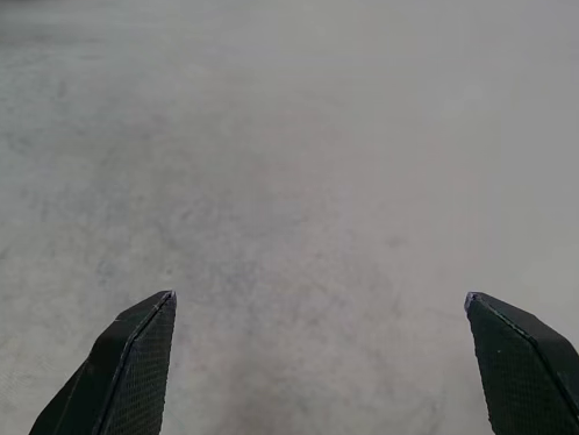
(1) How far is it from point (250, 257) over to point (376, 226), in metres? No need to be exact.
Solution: Looks like 0.06 m.
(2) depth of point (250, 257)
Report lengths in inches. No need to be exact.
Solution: Its depth is about 7 in.
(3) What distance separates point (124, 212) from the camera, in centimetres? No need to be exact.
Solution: It's 20 cm away.
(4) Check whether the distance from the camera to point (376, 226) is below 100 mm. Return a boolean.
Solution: false
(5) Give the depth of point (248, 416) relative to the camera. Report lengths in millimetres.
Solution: I'd say 138 mm.
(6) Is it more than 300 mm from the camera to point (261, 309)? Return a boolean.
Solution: false
